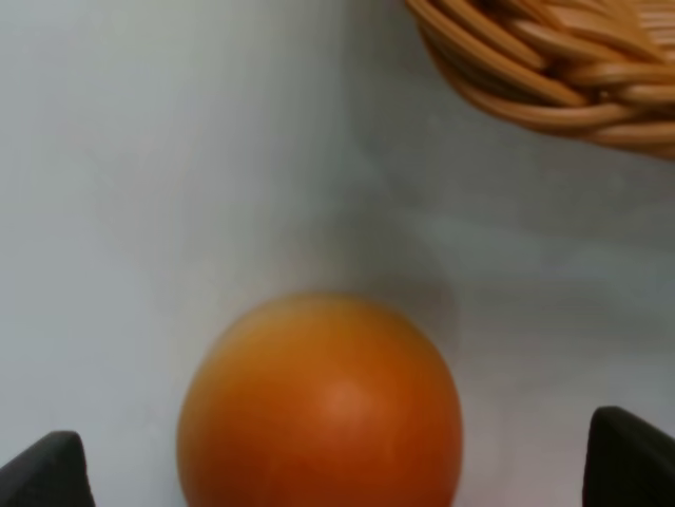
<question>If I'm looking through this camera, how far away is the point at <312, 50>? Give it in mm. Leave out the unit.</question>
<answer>154</answer>
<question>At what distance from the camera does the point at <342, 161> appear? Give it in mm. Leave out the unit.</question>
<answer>163</answer>
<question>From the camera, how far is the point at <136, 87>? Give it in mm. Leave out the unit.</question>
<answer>154</answer>
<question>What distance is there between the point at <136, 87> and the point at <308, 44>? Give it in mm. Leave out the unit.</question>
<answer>42</answer>
